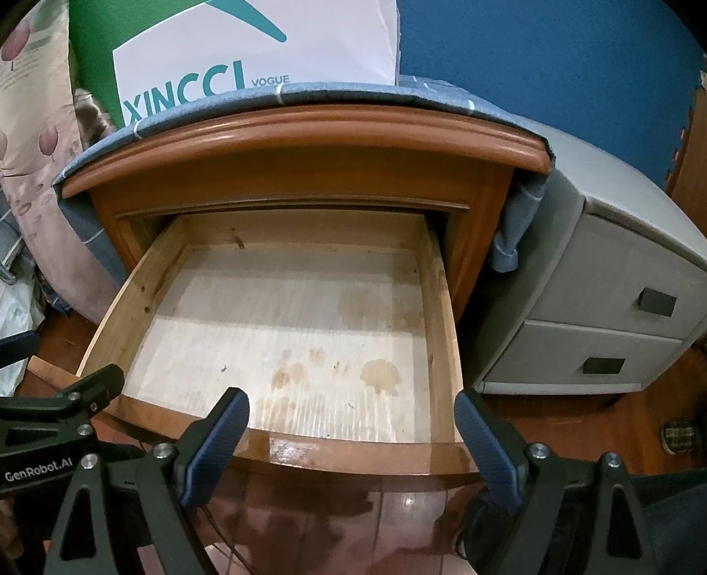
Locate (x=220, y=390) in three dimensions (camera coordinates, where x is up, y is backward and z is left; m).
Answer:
(-0.105, -0.271, 0.139)

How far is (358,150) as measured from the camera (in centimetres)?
22.1

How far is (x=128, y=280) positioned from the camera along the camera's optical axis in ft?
0.947

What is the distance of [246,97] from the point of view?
0.172m

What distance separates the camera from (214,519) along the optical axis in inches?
13.85

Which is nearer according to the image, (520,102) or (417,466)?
(417,466)

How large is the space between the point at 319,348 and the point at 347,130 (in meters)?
0.217

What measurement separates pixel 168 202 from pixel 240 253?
0.542ft

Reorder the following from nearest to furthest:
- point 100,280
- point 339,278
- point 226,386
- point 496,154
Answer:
point 496,154
point 226,386
point 339,278
point 100,280

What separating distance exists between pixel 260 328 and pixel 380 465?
23.5 centimetres

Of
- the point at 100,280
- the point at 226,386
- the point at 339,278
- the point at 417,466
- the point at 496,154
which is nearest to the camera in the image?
the point at 417,466

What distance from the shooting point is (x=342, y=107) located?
7.15 inches

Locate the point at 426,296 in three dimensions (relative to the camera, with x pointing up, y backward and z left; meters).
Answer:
(-0.009, -0.325, -0.083)

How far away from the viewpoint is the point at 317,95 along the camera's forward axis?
17.5 cm

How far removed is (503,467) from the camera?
0.207ft

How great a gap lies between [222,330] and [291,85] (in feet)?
0.892

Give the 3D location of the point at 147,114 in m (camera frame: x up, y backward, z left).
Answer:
(0.194, -0.220, 0.223)

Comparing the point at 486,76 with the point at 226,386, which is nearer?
the point at 226,386

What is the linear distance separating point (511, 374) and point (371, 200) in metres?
0.358

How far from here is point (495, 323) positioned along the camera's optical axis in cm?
38.3

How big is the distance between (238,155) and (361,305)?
0.215m

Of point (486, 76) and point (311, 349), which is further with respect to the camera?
point (486, 76)

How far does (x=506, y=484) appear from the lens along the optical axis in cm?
5.9
